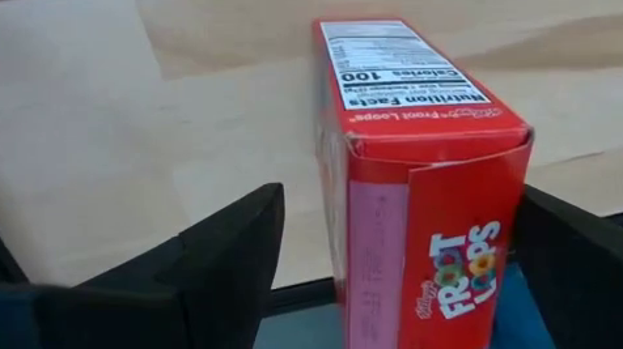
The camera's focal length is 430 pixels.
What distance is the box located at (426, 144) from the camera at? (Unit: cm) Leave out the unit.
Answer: 8.8
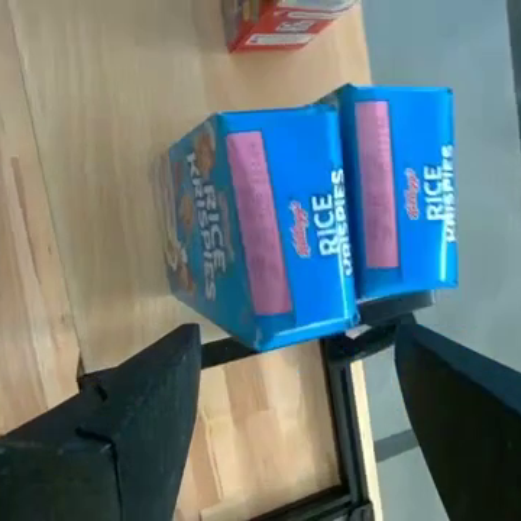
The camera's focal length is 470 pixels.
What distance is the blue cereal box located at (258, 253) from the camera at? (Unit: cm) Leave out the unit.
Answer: 13.7
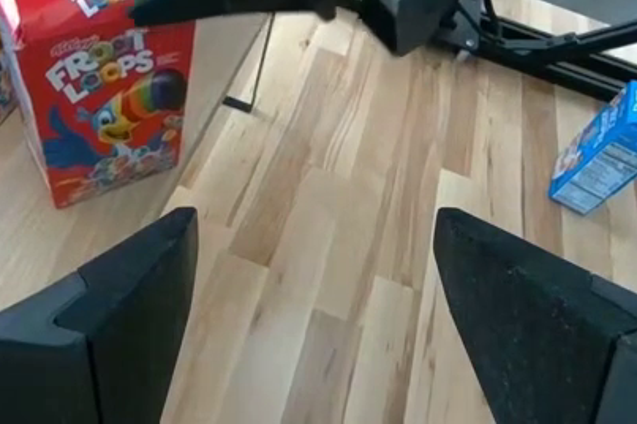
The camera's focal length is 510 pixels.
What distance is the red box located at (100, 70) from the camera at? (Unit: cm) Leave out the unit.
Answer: 20.9
